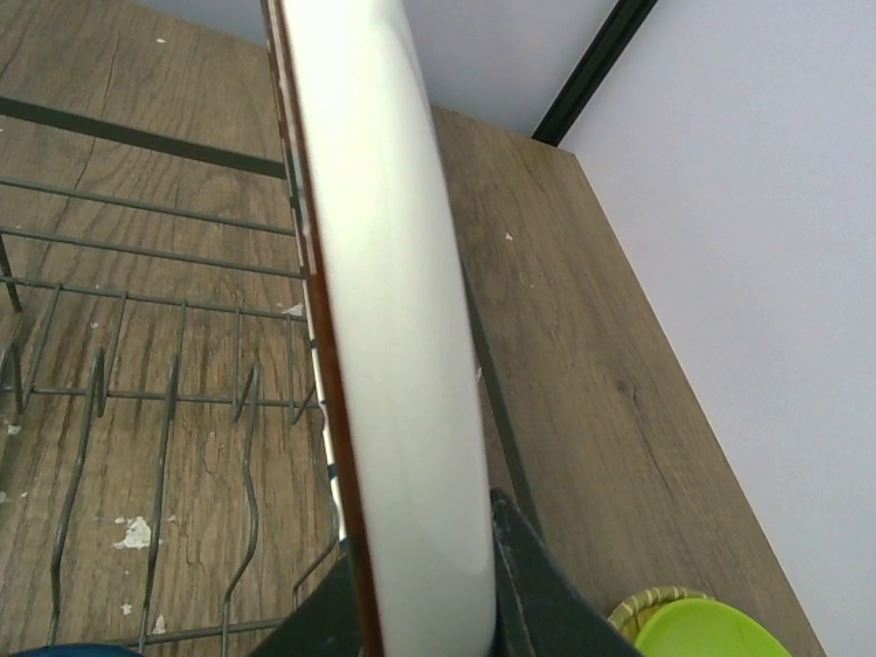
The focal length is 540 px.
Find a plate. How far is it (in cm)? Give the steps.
Position in the image: (396, 342)
Edge pixels: (315, 337), (467, 315)
Apparent size = √((467 − 315)² + (337 − 315)²) = 154 px
Actual size ≈ 1.6 cm
Depth = focal length × actual size ÷ apparent size = 540 × 1.6 ÷ 154 = 5.6 cm
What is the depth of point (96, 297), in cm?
30.6
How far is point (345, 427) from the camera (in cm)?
5.1
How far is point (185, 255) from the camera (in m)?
0.35
